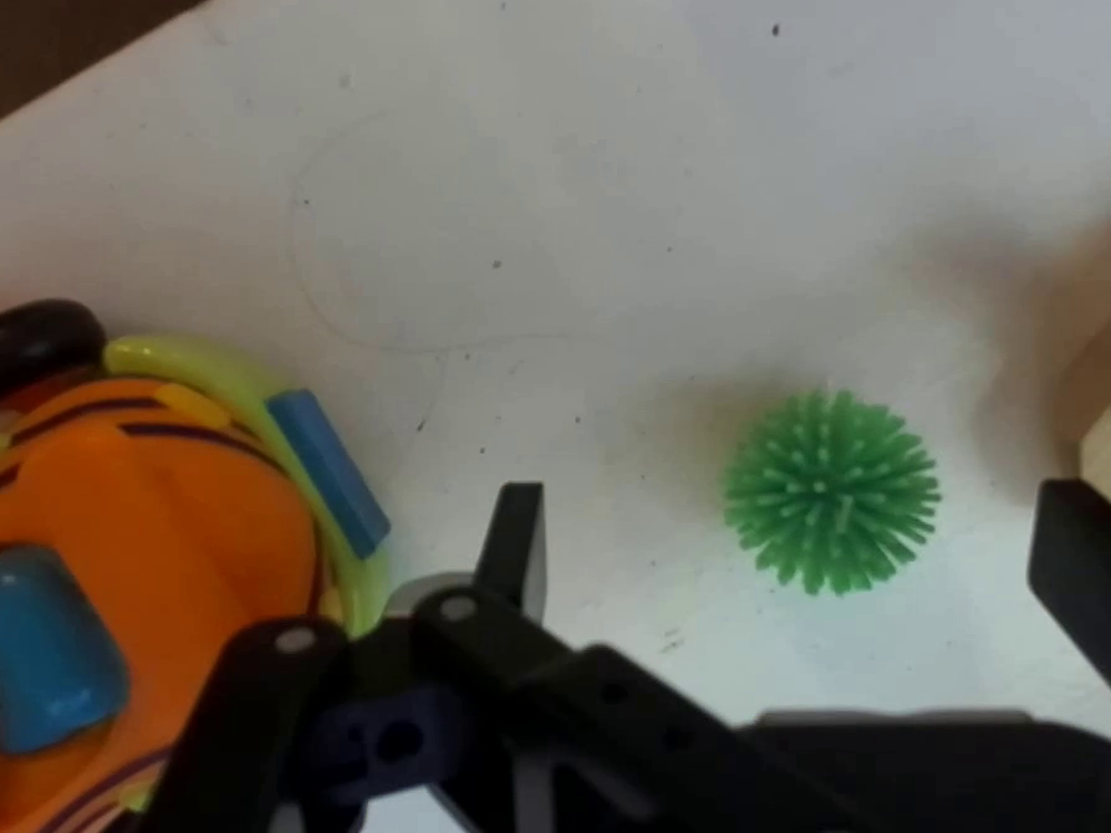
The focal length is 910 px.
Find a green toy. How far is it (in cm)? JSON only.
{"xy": [831, 494], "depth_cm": 16.6}
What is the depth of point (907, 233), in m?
0.186
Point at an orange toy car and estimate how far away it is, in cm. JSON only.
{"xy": [182, 522], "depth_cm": 12.7}
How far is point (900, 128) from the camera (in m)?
0.184
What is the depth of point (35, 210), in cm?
17.6
